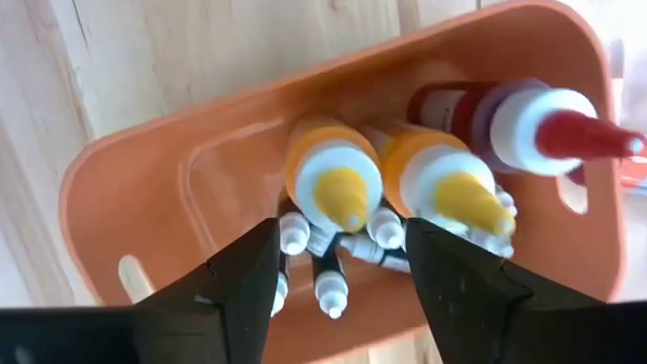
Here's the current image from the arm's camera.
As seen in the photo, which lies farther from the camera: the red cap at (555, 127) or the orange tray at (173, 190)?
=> The orange tray.
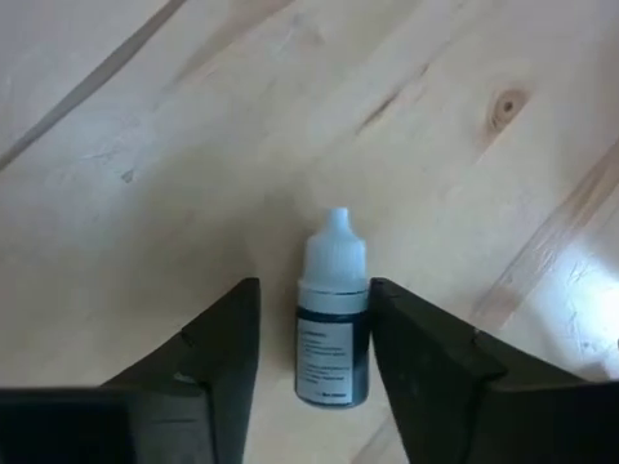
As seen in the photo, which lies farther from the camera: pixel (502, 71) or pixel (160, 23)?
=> Pixel (502, 71).
